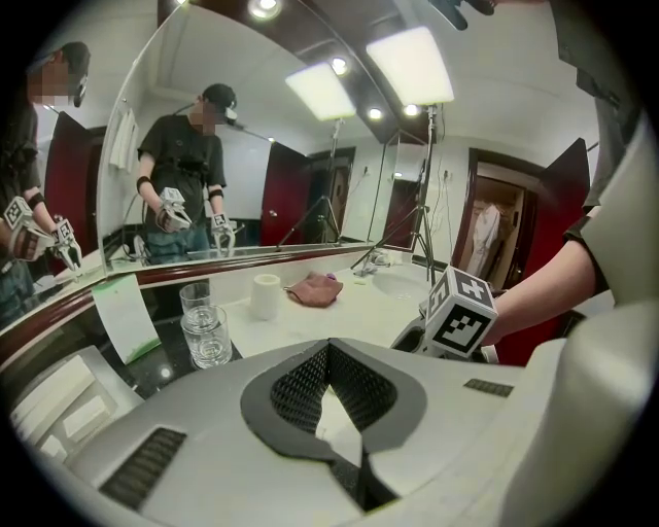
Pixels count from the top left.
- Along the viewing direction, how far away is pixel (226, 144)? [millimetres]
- 1651 mm
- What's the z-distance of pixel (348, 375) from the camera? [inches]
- 3.0 in
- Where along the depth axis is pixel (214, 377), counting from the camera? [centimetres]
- 5.0 cm
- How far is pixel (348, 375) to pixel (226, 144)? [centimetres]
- 271.0 cm
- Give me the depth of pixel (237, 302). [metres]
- 0.409 m
